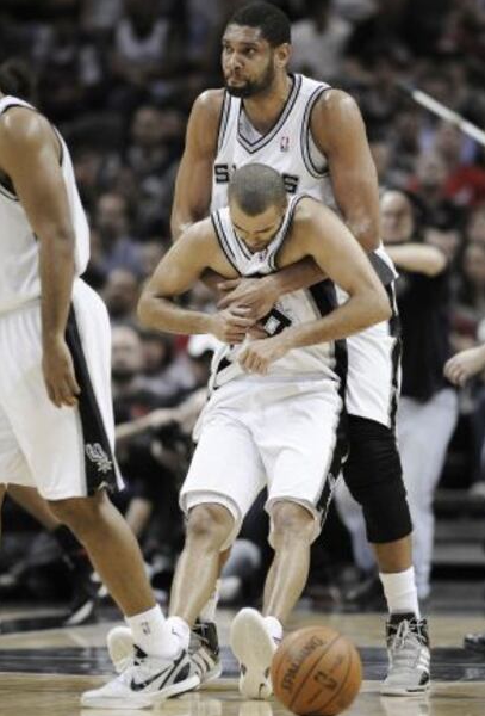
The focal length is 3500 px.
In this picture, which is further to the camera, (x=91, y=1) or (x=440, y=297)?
(x=91, y=1)

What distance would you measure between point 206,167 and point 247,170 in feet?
3.98

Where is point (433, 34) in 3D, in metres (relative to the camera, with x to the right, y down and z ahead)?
(1.64, -2.78, 30.02)

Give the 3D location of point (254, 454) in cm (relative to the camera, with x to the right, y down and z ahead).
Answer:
(4, 32, 1154)

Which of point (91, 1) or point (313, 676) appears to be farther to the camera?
point (91, 1)

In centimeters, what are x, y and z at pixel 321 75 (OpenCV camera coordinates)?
(64, -228, 2833)

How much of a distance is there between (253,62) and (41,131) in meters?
1.68

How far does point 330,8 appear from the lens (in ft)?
98.6

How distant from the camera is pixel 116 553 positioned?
10391 millimetres

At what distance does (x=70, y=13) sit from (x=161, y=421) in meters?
12.5

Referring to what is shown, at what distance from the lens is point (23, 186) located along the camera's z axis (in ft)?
33.0

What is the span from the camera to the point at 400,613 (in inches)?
469

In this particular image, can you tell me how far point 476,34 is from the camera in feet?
96.3

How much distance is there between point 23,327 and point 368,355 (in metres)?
1.95

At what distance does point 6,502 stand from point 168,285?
31.7ft

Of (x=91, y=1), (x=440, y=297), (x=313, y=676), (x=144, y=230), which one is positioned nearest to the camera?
(x=313, y=676)

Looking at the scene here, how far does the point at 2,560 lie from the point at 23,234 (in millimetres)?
11098

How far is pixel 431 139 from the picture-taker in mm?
27344

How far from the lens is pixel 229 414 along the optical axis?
11648mm

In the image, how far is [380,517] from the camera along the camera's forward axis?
11.8 meters

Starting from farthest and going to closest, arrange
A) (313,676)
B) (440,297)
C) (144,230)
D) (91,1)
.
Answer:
(91,1), (144,230), (440,297), (313,676)

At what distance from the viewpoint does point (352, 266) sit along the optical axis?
1117 centimetres

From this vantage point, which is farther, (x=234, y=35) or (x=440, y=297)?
(x=440, y=297)
